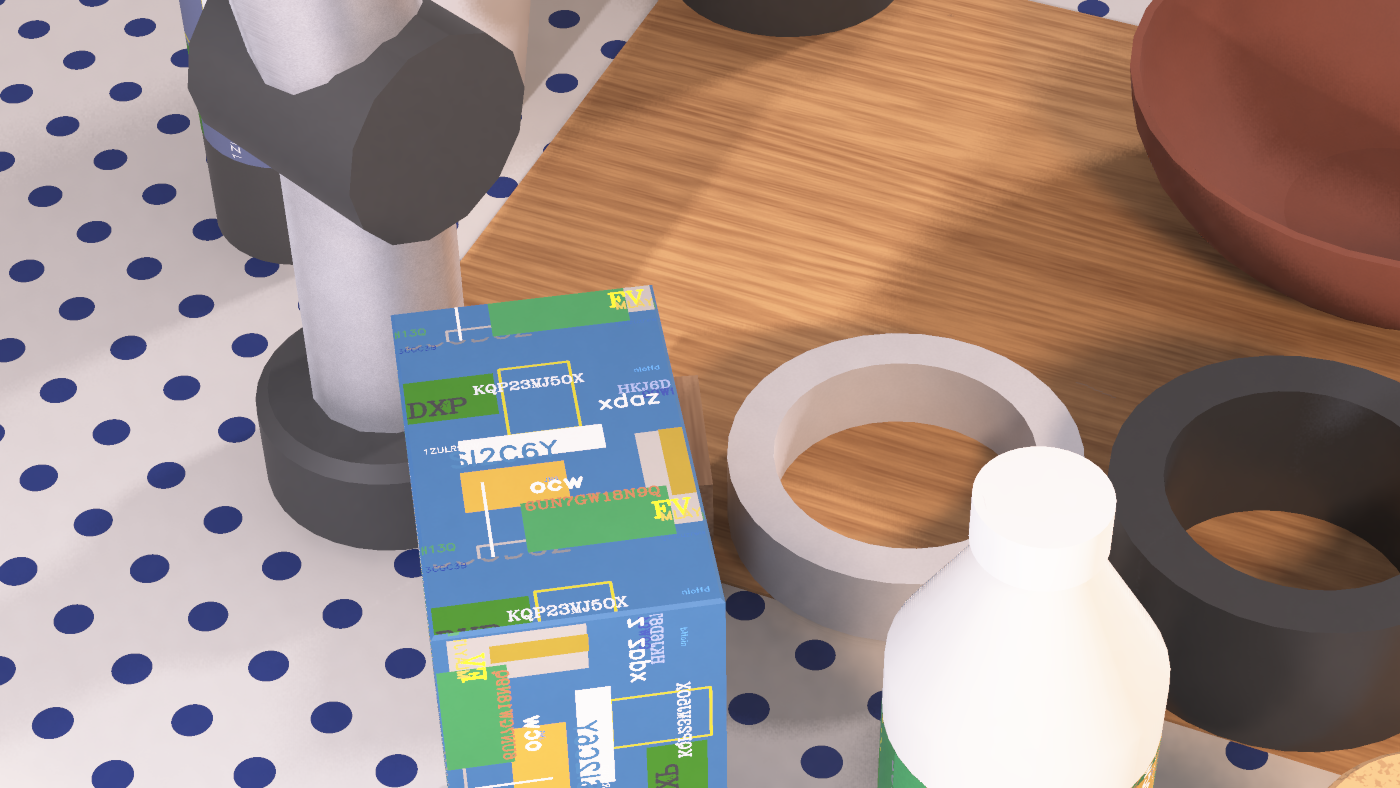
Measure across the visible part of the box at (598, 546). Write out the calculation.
Actual size ~ 6.0 cm
Edge pixels: (421, 567), (709, 533)
Size in the image = sqrt((709 - 421)**2 + (567 - 533)**2) = 290 px
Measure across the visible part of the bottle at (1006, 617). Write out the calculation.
Actual size ~ 5.6 cm
Edge pixels: (895, 617), (1149, 617)
Size in the image = 1149 - 895 = 254 px
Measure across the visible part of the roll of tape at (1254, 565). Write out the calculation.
Actual size ~ 11.3 cm
Edge pixels: (1254, 357), (1254, 745)
Size in the image = 745 - 357 = 388 px
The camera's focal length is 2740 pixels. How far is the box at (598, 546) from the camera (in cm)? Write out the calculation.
Distance from the camera = focal length * actual size / size in the image = 2740 * 6.0 / 290 = 56.7 cm
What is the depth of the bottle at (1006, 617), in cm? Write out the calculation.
Distance from the camera = focal length * actual size / size in the image = 2740 * 5.6 / 254 = 60.4 cm
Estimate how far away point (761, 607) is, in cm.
78.0
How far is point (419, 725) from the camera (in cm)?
75.0
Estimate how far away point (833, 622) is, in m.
0.770
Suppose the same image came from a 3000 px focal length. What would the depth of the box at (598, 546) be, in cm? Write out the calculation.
Distance from the camera = focal length * actual size / size in the image = 3000 * 6.0 / 290 = 62.1 cm
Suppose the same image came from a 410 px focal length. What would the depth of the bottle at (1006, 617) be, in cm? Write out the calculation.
Distance from the camera = focal length * actual size / size in the image = 410 * 5.6 / 254 = 9.0 cm
